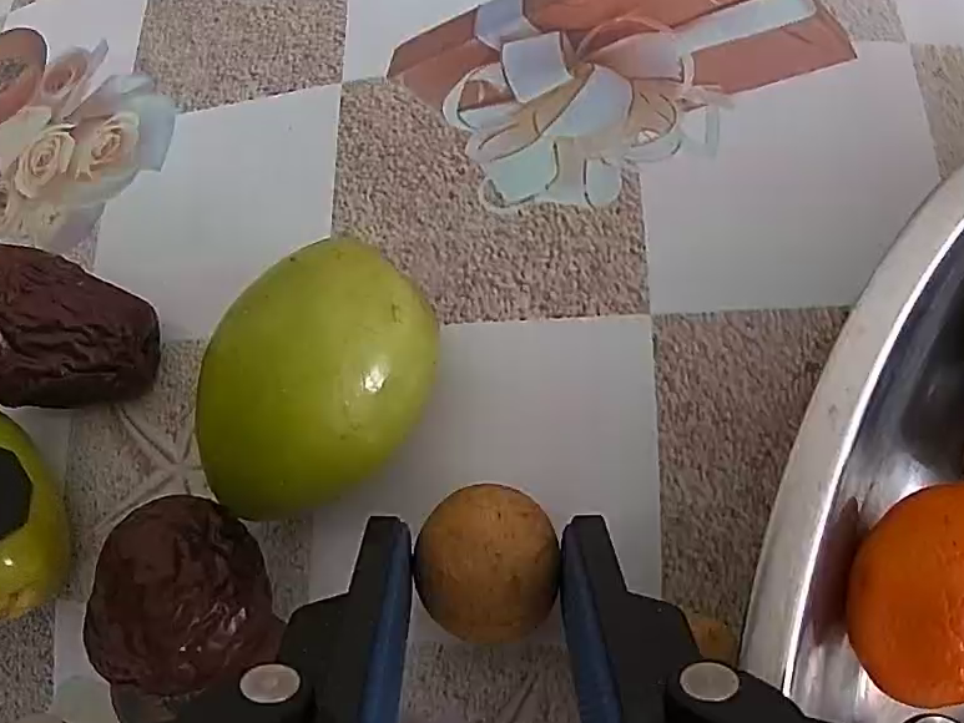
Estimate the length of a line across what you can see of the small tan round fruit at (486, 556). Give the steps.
Actual size ≈ 2.6 cm
Edge pixels: (486, 484), (486, 645)
Size in pixels = 645 - 484 = 161 px
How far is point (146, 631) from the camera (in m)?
0.115
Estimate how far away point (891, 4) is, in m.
0.145
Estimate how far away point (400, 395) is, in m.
0.123
